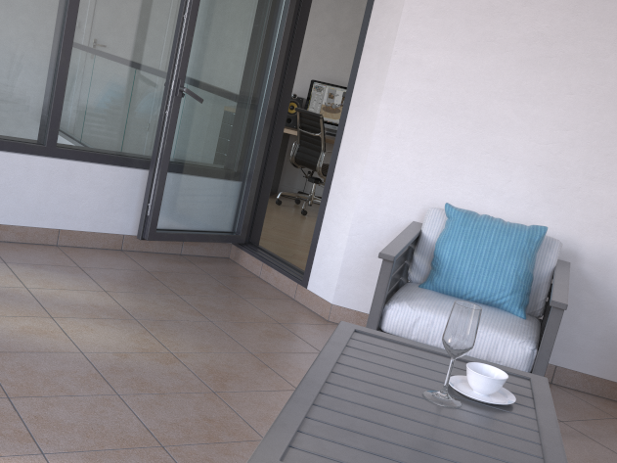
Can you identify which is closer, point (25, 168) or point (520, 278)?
point (520, 278)

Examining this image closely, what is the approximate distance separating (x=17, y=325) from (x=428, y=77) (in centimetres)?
232

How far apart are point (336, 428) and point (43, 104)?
10.8 ft

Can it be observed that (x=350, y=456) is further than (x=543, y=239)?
No

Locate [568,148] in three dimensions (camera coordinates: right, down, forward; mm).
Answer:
(1279, -408, 4336)

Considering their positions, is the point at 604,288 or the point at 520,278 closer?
the point at 520,278

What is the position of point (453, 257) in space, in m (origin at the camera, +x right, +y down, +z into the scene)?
(0.67, 0.12, 4.04)

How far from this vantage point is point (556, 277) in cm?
394

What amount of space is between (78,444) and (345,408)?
37.9 inches

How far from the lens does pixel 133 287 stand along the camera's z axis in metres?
4.48

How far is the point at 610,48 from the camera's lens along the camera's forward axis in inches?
167

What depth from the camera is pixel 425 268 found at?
424 centimetres

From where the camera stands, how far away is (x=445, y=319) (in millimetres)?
3732

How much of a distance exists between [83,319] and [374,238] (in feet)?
5.22

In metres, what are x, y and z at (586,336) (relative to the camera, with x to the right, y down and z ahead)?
(1.41, 0.53, 4.44)

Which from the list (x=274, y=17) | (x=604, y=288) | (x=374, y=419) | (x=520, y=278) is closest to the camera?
(x=374, y=419)

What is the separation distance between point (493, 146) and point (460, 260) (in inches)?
28.1

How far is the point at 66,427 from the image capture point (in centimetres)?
277

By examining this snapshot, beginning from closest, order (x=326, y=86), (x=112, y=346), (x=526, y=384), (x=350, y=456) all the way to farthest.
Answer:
(x=350, y=456) < (x=526, y=384) < (x=112, y=346) < (x=326, y=86)

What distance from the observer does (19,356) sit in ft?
10.7

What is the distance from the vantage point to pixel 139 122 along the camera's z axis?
509 centimetres

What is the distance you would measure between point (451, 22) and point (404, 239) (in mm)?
1147

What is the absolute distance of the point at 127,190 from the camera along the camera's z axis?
509cm
